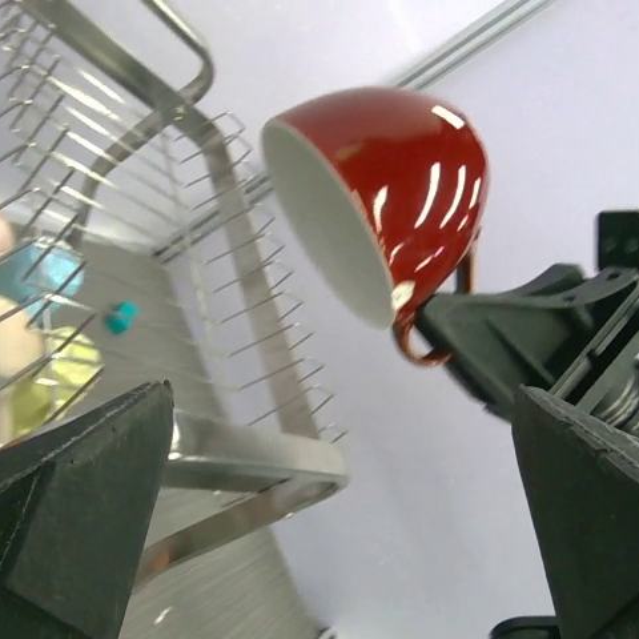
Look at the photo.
Q: Quick check: fingertips to the dark red cup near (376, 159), along the approach axis, how far? Tell me briefly.
A: About 4.6 inches, forward only.
Q: Lateral shift needed to align the end effector with the dark red cup? Tell me briefly.
A: 0.5 inches to the right or so.
